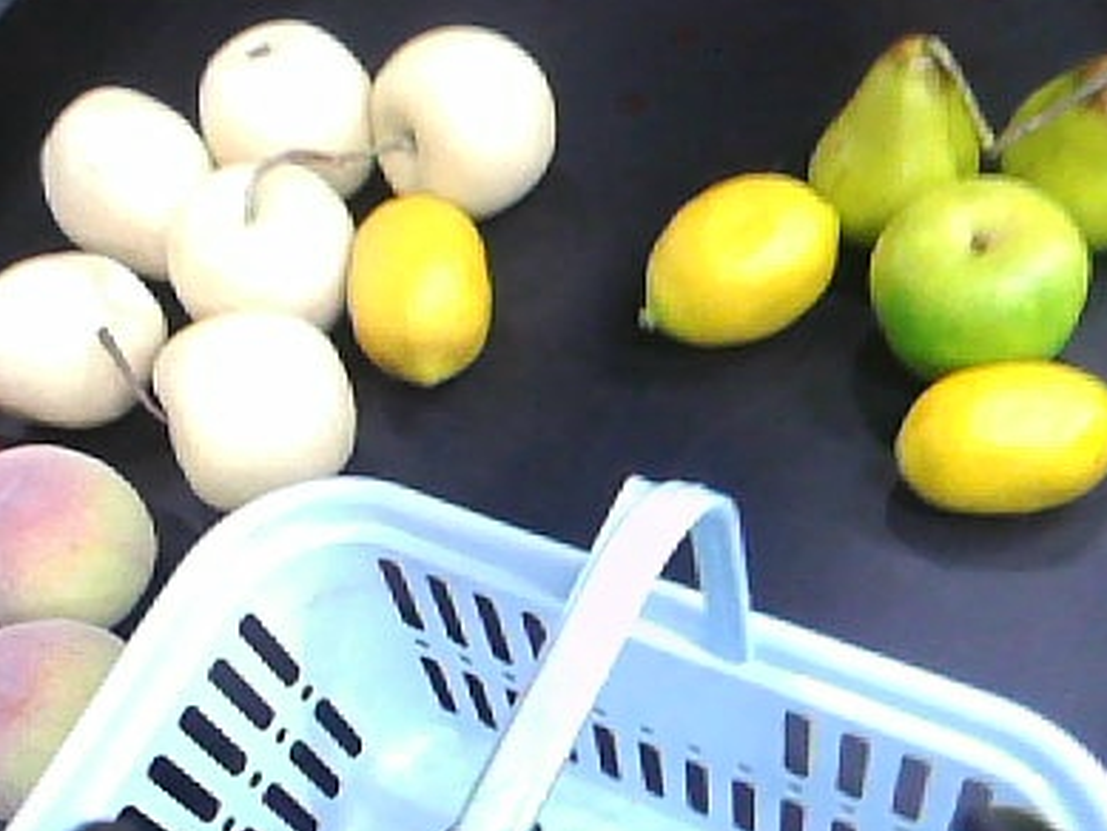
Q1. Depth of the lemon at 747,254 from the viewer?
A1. approximately 56.4 cm

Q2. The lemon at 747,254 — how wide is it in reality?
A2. approximately 7.5 cm

